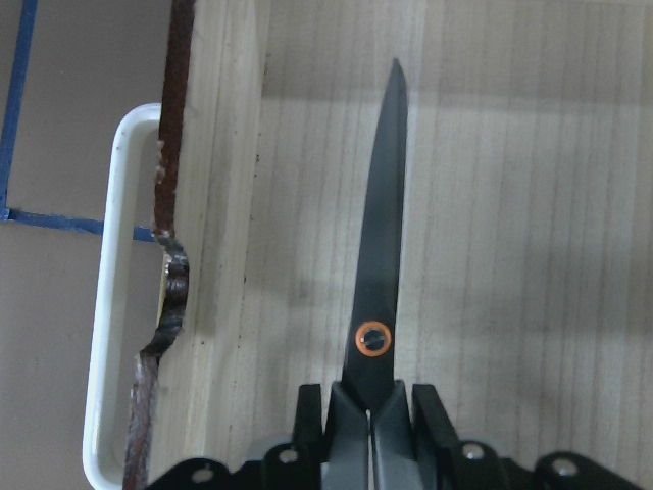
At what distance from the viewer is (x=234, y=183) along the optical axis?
21.5cm

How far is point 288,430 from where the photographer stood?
23.3 centimetres

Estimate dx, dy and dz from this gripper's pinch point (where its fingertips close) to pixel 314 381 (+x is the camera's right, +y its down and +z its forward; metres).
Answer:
(-0.020, 0.009, 0.073)

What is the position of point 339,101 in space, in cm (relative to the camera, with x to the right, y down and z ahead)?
(0.5, -7.3, 23.8)

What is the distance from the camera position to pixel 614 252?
229 millimetres

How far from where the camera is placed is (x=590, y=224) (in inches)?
9.04

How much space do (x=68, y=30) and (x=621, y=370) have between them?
15.95 inches

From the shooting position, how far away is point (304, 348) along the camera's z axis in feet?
0.768

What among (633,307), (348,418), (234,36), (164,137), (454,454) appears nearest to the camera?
(454,454)

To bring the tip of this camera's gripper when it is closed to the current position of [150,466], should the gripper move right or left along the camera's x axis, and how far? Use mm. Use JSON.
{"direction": "left", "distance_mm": 75}

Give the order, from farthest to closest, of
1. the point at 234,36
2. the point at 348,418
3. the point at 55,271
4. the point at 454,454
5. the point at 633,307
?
the point at 55,271 > the point at 633,307 > the point at 234,36 > the point at 348,418 > the point at 454,454

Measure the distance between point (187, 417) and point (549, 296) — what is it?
0.174 meters

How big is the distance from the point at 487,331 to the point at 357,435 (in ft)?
0.387

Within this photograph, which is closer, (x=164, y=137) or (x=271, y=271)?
(x=164, y=137)

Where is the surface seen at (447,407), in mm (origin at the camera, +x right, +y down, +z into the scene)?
(57, 78, 230)

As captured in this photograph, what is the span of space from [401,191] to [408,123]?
0.091 meters

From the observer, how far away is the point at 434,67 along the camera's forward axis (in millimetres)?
236

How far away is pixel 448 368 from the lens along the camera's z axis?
231 mm

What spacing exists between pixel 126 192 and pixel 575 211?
20.9cm

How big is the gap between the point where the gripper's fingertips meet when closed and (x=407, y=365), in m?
0.076

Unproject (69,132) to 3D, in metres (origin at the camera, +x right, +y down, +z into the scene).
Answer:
(-0.184, -0.081, 0.335)

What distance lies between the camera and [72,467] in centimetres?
33.2

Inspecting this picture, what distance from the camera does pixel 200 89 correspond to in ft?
0.581

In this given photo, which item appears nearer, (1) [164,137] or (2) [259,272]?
(1) [164,137]

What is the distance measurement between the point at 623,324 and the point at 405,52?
0.170m

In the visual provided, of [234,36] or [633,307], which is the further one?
[633,307]

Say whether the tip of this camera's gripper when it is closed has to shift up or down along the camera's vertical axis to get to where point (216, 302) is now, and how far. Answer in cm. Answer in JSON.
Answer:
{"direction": "up", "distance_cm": 3.3}
